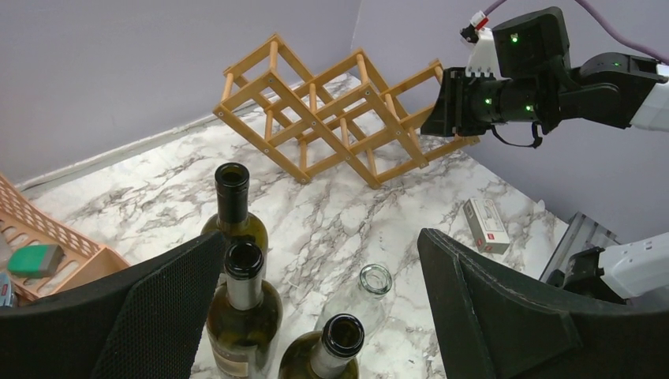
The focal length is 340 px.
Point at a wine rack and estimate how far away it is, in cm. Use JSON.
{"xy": [372, 94], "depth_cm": 54.3}
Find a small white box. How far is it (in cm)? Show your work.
Pixel: (483, 220)
Opposite edges: (474, 198), (497, 252)
Apparent size = sqrt((497 - 474)^2 + (252 - 198)^2) = 59 px
Physical size ≈ 11.8 cm
Depth = focal length * physical size / apparent size = 340 * 11.8 / 59 = 68.0 cm
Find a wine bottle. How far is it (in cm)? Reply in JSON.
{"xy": [240, 225], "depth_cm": 33.7}
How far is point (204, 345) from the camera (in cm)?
46.9
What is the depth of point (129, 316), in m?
0.081
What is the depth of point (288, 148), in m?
0.752
